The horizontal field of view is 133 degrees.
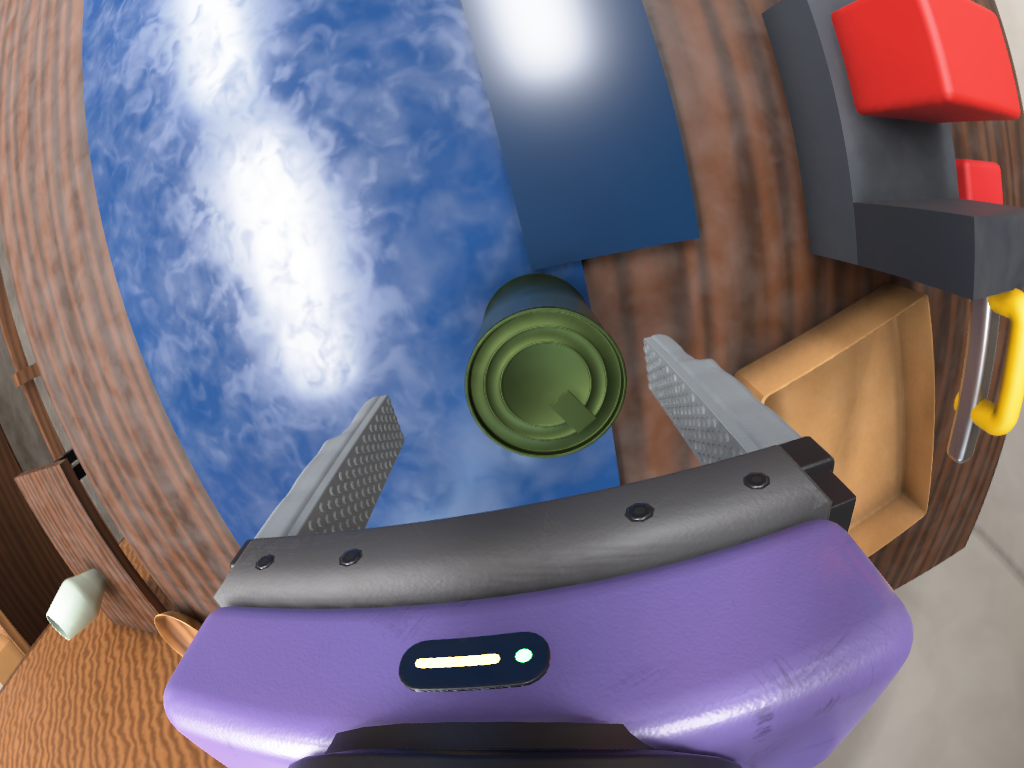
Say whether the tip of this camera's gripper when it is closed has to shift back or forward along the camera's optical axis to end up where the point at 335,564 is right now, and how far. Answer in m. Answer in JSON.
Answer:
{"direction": "back", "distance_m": 0.116}

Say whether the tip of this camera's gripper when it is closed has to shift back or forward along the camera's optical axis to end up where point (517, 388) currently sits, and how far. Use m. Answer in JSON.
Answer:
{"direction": "forward", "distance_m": 0.052}

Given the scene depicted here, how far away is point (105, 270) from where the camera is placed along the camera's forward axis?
0.34 metres

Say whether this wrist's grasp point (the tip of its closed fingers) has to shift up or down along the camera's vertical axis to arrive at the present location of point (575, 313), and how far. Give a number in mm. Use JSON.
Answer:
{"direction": "up", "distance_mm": 39}

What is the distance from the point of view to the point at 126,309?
34.6 centimetres

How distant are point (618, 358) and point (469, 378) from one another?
8.0 cm

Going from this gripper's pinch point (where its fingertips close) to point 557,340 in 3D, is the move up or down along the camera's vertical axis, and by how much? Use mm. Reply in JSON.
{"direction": "up", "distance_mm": 26}

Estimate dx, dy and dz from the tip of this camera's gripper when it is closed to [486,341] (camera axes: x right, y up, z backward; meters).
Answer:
(-0.016, 0.025, -0.042)

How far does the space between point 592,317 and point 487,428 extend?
85mm

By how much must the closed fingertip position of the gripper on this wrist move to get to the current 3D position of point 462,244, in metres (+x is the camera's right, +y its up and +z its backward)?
(-0.041, 0.112, -0.144)

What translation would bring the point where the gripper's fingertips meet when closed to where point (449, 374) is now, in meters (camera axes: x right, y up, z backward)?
(-0.056, 0.011, -0.185)

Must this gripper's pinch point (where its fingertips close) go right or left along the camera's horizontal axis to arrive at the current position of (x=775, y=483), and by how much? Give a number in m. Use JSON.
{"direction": "right", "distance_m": 0.040}

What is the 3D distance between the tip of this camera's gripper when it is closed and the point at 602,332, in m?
0.06

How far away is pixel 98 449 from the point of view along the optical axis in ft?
1.41

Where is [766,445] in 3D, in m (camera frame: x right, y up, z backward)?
(0.057, -0.014, -0.087)

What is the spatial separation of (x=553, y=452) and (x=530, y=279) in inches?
5.18

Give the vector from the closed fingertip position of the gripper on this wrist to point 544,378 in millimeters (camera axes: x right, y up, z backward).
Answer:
(15, 6, -50)

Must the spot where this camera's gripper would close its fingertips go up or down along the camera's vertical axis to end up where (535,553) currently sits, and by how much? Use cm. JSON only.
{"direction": "down", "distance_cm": 2.2}

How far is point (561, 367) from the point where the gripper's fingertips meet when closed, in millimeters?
54

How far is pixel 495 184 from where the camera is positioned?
311 mm
